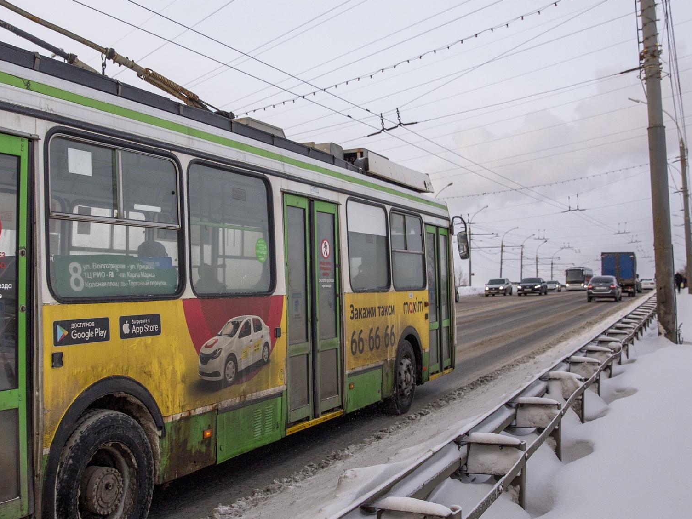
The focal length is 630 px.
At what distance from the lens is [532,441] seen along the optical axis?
4801mm

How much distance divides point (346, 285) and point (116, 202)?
12.0 ft

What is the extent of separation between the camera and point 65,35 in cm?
479

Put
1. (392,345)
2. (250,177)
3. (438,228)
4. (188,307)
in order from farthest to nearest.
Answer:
(438,228) → (392,345) → (250,177) → (188,307)

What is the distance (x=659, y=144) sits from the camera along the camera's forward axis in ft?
46.9

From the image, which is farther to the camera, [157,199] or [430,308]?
[430,308]

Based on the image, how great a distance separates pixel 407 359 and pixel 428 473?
16.7ft

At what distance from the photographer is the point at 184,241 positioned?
4827mm

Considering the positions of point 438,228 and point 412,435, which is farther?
point 438,228

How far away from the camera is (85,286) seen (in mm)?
3908

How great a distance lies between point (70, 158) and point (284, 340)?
9.59 ft

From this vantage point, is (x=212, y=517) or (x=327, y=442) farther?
(x=327, y=442)

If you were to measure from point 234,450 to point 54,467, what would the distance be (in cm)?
198

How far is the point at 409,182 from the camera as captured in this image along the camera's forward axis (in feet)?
31.8

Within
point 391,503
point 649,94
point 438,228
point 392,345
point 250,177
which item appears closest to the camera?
point 391,503

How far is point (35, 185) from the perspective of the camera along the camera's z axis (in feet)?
11.9

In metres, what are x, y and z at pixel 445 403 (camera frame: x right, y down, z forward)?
(1.43, 2.13, 9.67)

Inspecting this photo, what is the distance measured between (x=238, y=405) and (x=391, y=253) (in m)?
3.90

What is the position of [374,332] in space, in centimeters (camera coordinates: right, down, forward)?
(33, 91, 808)

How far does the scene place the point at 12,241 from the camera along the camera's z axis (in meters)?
3.46

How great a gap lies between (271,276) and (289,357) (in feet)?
2.81

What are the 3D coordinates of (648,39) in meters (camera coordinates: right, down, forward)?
(6.27, -4.64, 14.06)

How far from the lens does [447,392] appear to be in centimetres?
1068
